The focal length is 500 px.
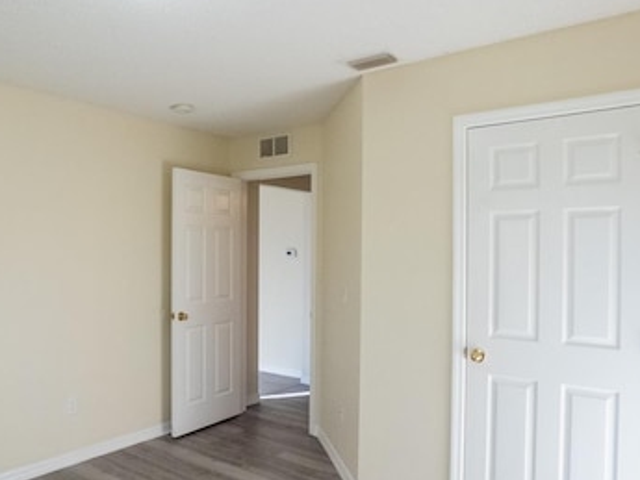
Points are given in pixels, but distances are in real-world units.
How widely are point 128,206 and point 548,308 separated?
9.44ft

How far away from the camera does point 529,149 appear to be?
2497mm

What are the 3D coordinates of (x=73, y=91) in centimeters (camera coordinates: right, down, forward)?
(-163, -97, 316)

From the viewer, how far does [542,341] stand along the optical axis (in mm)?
2442

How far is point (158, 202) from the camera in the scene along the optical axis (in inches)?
154

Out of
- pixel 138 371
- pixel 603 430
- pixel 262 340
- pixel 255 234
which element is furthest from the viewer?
pixel 262 340

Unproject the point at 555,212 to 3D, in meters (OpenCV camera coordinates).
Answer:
(1.07, -0.12, 2.44)

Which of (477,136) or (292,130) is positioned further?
(292,130)

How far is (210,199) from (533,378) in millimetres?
2744

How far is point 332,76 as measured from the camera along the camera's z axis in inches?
117

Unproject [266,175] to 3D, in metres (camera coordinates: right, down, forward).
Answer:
(-0.49, -0.56, 4.34)

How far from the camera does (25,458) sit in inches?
117

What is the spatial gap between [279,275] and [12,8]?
4.54 m

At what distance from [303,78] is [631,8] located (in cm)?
158

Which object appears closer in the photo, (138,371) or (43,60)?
(43,60)

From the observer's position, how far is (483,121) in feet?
8.51

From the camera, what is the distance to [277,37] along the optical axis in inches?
95.7

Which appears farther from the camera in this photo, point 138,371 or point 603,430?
point 138,371

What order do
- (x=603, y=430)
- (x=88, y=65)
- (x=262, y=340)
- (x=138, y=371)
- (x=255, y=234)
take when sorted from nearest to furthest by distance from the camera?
(x=603, y=430) < (x=88, y=65) < (x=138, y=371) < (x=255, y=234) < (x=262, y=340)

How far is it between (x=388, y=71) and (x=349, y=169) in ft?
2.10

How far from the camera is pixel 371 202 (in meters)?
2.90

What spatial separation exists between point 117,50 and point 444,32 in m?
1.63

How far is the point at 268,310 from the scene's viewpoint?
244 inches
